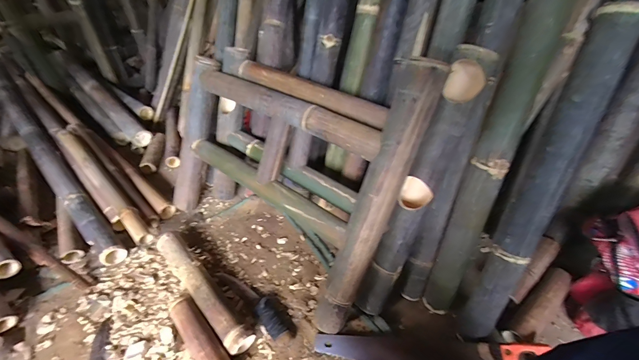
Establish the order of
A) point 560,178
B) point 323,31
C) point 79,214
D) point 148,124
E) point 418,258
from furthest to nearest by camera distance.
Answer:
point 148,124, point 79,214, point 323,31, point 418,258, point 560,178

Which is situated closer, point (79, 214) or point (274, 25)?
point (274, 25)

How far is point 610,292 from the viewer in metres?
0.635

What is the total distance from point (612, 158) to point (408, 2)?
0.682m

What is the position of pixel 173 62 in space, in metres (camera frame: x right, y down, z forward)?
(-0.698, -0.560, 1.414)

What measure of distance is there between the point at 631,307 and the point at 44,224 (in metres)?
1.495

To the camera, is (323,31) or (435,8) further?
(323,31)

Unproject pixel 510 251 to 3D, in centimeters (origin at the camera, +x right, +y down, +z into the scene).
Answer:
(37.6, 14.1, 58.1)

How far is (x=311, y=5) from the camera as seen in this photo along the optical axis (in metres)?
0.778

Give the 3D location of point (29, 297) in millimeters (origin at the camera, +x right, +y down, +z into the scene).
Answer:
(-770, 310, 784)

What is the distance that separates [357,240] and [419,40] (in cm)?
43.9

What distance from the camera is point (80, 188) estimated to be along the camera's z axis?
98.5 centimetres

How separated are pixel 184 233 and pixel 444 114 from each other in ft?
2.695

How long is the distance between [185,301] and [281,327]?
247 mm

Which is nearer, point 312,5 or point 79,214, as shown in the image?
point 312,5

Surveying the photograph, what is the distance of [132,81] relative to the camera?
5.698ft

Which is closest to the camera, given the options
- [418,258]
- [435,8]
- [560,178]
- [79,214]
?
[560,178]

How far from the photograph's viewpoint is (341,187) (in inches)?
28.92

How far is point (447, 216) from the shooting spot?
669 millimetres

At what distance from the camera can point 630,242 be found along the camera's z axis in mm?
616

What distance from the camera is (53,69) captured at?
1.417m

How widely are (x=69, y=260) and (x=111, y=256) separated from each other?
0.403 ft

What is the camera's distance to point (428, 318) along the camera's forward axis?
738mm
